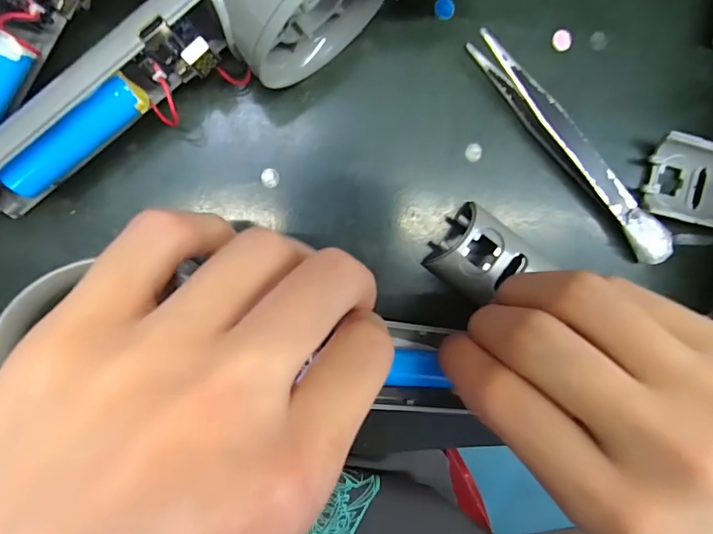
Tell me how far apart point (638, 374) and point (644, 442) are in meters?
0.02

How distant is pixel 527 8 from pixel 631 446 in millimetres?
169

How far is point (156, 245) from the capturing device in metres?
0.10

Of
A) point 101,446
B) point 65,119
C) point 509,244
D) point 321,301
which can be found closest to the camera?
point 101,446

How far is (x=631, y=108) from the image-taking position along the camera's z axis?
0.18 meters

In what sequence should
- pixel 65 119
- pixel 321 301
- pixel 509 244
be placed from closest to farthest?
pixel 321 301 < pixel 65 119 < pixel 509 244

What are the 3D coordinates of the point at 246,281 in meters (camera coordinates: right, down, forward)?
(-0.027, 0.003, 0.100)

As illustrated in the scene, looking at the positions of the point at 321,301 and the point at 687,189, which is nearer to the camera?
the point at 321,301

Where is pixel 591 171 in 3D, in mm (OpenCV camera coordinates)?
(98, -40, 174)

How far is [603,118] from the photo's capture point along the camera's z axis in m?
0.18

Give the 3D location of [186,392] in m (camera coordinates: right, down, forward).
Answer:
(-0.032, 0.024, 0.079)

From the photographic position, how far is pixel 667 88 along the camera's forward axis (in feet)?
0.61

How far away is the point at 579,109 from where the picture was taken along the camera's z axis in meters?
0.18

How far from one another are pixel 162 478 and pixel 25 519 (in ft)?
0.08

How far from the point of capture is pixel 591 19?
176 millimetres

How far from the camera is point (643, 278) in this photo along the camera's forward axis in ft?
0.75

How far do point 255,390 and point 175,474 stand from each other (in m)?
0.02

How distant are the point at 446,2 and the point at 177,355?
169mm

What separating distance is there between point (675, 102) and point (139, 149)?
0.23 meters

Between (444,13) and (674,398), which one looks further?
(444,13)

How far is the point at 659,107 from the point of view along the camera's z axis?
0.18 metres

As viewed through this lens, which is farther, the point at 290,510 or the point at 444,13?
the point at 444,13

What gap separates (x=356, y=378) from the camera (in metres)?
0.10
